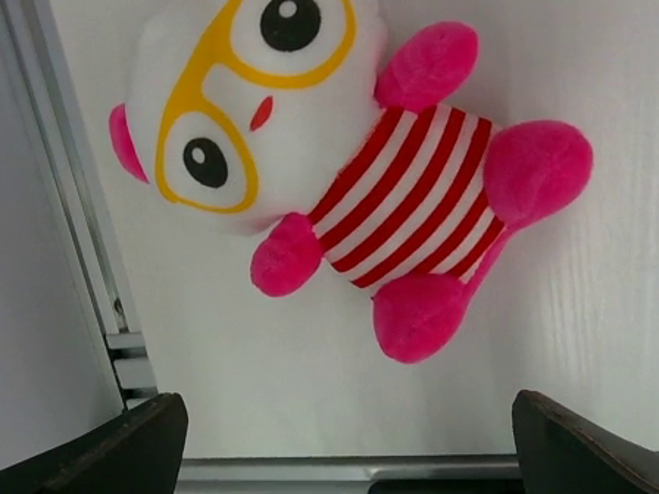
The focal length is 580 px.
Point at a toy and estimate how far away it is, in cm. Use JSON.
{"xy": [262, 119], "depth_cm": 20.8}
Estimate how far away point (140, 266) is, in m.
0.34
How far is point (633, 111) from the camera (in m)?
0.25
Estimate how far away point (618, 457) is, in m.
0.10
